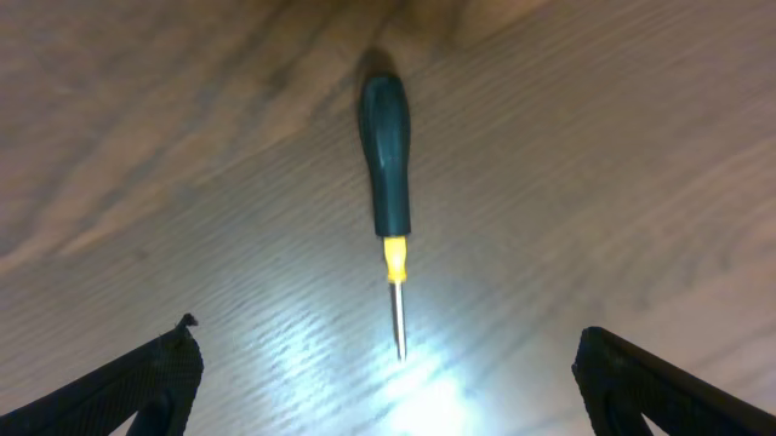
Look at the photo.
The dark handle @ (383, 109) width? [centimeters] Round it.
Answer: 2
What's the overall length of the dark handle @ (383, 109)? [centimeters] Round it.
Answer: 7
Tell me the distance from the viewpoint to the dark handle @ (383, 109). [centimeters] Round it.
Answer: 17
